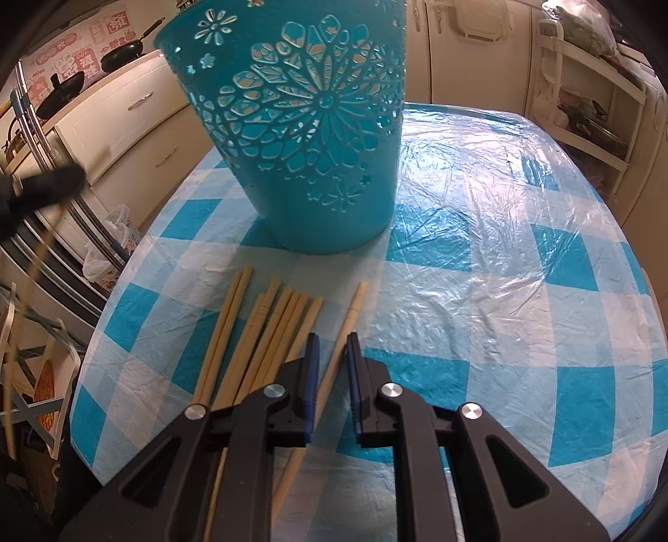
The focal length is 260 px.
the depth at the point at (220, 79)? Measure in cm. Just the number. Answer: 6.9
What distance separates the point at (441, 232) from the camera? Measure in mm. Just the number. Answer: 162
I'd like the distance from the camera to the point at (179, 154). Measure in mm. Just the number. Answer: 998
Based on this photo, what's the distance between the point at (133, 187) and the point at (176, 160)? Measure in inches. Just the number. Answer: 10.8
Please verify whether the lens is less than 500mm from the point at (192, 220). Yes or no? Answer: yes
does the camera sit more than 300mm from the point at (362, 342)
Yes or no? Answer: no
